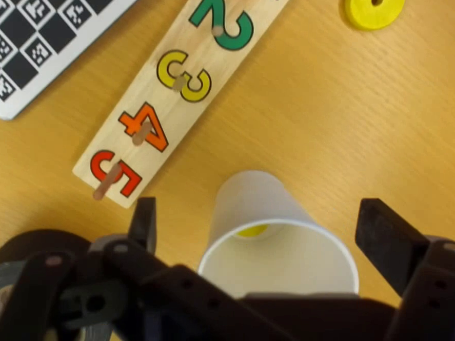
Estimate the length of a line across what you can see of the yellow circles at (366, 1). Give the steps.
Physical size ≈ 3.9 cm
Opposite edges: (343, 1), (404, 1)
Size in pixels = 404 - 343 = 61 px
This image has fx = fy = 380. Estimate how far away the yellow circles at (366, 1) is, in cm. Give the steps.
Distance from the camera = focal length * physical size / size in pixels = 380 * 3.9 / 61 = 24.3 cm
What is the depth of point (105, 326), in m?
0.30
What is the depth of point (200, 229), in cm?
32.0
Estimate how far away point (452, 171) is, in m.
0.30
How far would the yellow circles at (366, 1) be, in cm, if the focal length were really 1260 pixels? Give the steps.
Distance from the camera = focal length * physical size / size in pixels = 1260 * 3.9 / 61 = 80.6 cm
